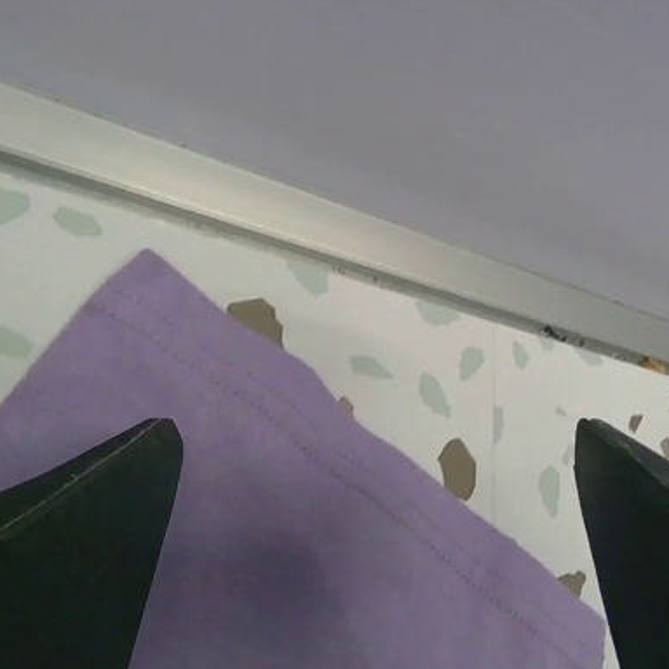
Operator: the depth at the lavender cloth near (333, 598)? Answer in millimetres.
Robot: 181
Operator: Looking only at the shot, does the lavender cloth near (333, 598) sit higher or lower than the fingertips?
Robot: lower
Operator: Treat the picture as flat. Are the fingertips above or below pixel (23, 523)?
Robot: above
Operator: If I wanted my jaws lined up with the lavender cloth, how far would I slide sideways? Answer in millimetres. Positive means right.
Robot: -13
